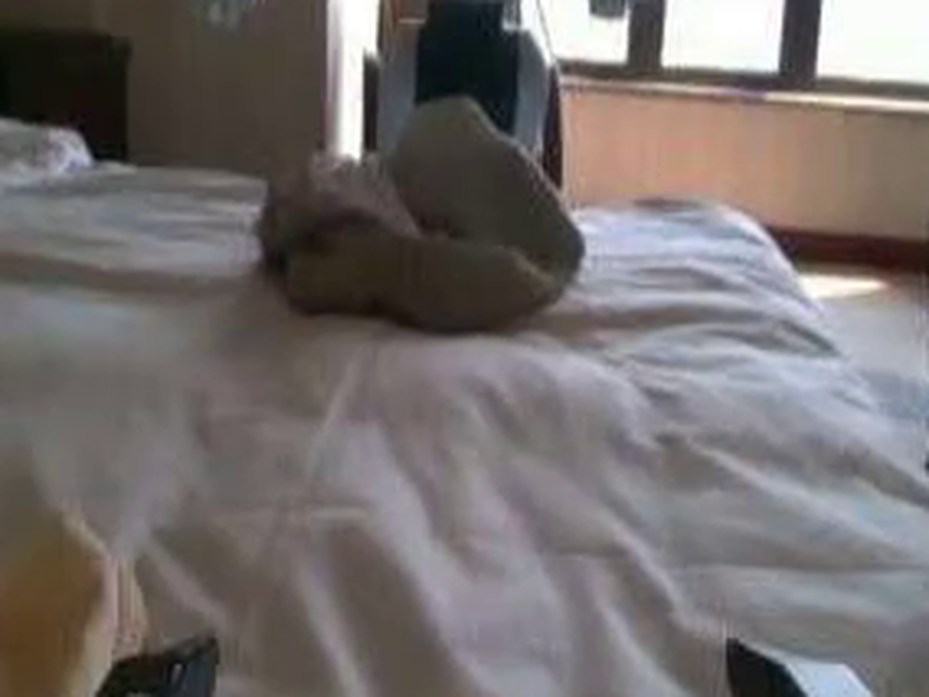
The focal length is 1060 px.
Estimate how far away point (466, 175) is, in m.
1.17
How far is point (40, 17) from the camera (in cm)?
338.0
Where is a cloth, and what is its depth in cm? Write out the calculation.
Pixel: (394, 230)
Opposite edges: (290, 298), (544, 179)
Apparent span = √((544 - 290)² + (298 - 179)²) = 280 px
True span ≈ 28.3 cm
Distance from the camera = focal length · true span / apparent span = 1060 · 28.3 / 280 = 107.1 cm
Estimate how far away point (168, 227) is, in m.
1.30
